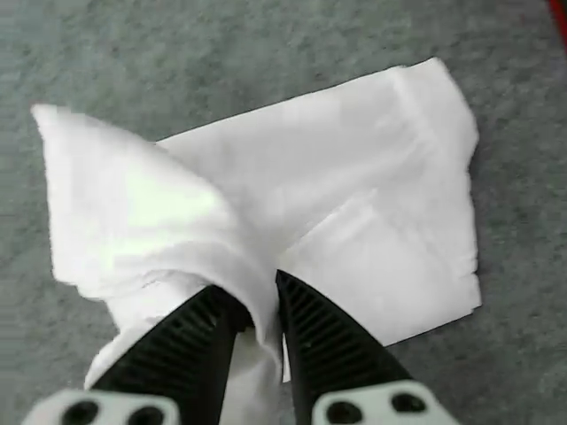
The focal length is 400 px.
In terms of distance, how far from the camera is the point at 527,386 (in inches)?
8.48

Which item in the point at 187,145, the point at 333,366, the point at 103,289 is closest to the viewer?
the point at 333,366

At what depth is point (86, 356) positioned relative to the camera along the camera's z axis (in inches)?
8.65

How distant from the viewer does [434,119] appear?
0.21 meters

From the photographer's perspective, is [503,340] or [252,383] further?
[503,340]

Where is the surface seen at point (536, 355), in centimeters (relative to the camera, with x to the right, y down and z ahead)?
(14.0, 7.8, 21.6)

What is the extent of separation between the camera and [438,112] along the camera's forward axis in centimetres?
21.2

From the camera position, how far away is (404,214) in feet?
0.70

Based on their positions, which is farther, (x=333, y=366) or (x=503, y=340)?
(x=503, y=340)

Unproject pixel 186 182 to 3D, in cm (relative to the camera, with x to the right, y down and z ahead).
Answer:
(-3.2, -0.9, 14.6)

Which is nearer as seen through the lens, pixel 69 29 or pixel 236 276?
pixel 236 276

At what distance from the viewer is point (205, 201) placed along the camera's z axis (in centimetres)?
14.4

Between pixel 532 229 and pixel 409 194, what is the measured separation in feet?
0.23

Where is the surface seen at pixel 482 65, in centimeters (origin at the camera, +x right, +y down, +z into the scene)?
(11.2, -7.7, 21.9)

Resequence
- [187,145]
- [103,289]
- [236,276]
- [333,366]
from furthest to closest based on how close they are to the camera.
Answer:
1. [187,145]
2. [103,289]
3. [236,276]
4. [333,366]

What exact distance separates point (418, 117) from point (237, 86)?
0.10m

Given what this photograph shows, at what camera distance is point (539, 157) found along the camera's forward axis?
8.54 inches

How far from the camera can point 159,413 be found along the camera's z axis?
0.237 ft

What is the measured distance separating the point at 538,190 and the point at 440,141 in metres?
0.06

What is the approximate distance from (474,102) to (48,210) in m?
0.24

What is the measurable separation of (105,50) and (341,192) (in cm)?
15.2

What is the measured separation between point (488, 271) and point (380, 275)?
5.9 cm

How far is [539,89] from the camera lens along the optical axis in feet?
0.71
